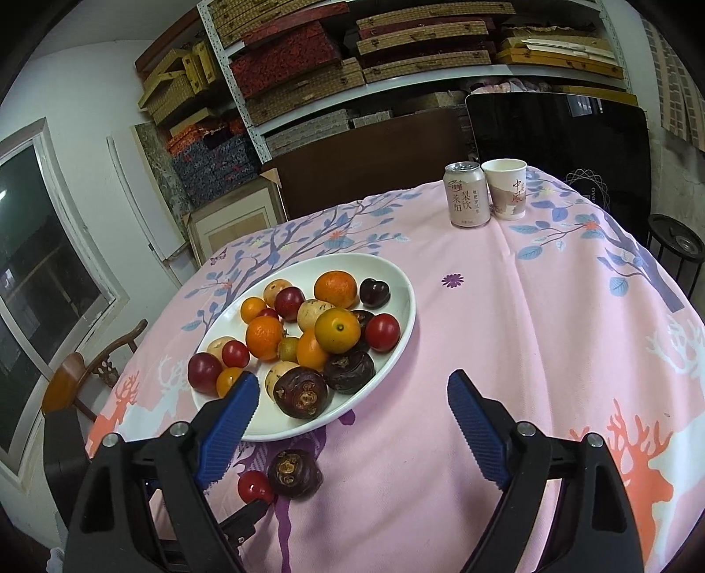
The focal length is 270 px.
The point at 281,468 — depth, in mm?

165 millimetres, roughly.

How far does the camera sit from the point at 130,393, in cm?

The camera is 31.1 centimetres from the point at 130,393.

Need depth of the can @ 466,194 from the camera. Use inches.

It's about 13.2 inches away.

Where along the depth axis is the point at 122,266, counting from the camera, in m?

It's about 0.971 metres away.

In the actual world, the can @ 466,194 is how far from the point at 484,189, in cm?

Straight line: 3.0 centimetres.

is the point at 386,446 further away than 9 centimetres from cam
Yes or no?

yes

